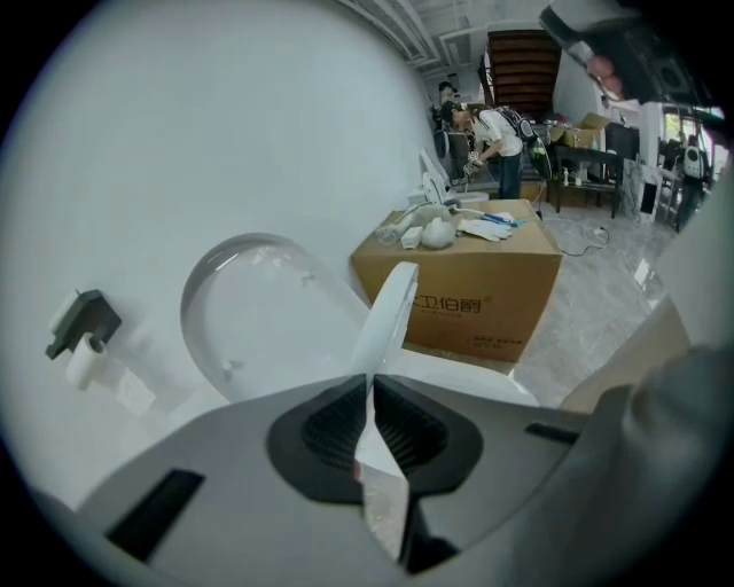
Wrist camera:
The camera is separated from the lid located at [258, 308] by 31 cm.
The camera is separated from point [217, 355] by 23 cm.
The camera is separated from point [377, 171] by 93 cm.
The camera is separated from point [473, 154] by 137 cm.
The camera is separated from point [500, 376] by 39 cm.
